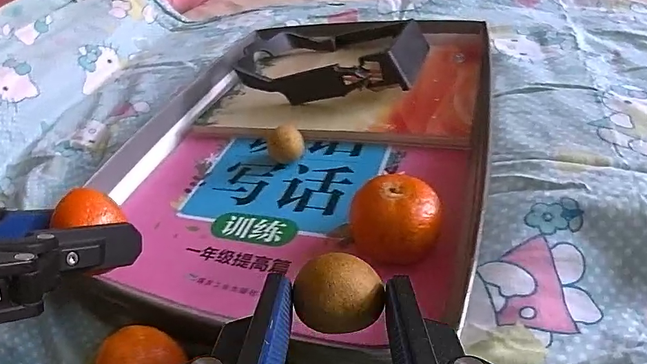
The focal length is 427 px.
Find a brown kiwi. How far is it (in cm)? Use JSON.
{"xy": [338, 291], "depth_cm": 11.6}
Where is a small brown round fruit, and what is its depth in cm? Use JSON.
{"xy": [284, 140], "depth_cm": 25.1}
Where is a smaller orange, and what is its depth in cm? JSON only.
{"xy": [396, 219], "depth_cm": 17.3}
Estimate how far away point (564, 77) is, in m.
0.30
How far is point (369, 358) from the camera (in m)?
0.12
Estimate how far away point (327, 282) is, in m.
0.12
